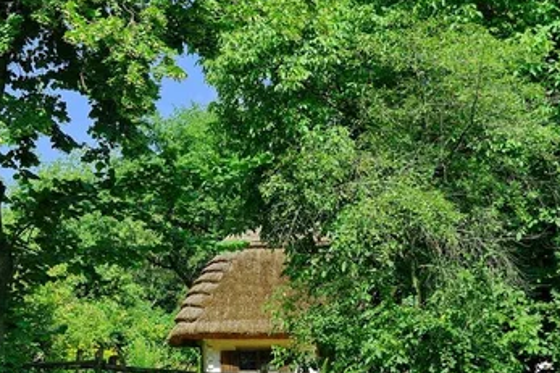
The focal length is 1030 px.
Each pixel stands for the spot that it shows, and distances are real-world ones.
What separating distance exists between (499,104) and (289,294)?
627 centimetres

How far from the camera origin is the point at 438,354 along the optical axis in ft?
62.1

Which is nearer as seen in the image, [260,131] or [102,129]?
[102,129]

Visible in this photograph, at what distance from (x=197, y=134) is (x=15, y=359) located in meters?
28.7

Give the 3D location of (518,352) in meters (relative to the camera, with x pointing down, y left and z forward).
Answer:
(3.21, -4.61, 19.90)

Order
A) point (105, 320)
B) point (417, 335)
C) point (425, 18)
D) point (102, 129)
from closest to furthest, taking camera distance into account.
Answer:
point (102, 129)
point (417, 335)
point (425, 18)
point (105, 320)

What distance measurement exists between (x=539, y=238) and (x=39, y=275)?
11.4 meters

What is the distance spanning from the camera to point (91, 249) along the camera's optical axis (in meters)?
16.6

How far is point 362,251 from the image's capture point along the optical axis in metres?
19.1

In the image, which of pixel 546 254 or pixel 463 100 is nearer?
pixel 463 100

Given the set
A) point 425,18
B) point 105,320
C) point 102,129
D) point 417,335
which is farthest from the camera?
point 105,320

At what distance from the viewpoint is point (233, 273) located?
119ft

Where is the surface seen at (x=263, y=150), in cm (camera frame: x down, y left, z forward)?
(-74, 34, 2142)

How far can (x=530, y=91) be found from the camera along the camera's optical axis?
807 inches

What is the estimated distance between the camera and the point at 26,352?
16.0 metres

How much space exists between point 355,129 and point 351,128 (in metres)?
0.28

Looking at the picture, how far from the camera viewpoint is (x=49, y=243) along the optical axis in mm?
16914

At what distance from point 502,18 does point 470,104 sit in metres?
5.16

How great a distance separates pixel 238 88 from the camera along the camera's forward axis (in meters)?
21.1

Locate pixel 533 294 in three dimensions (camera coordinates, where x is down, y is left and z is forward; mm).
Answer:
(2336, -5459, 22287)

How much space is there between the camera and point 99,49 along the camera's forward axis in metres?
15.1

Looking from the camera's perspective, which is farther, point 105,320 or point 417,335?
point 105,320

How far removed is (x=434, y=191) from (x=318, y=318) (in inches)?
135
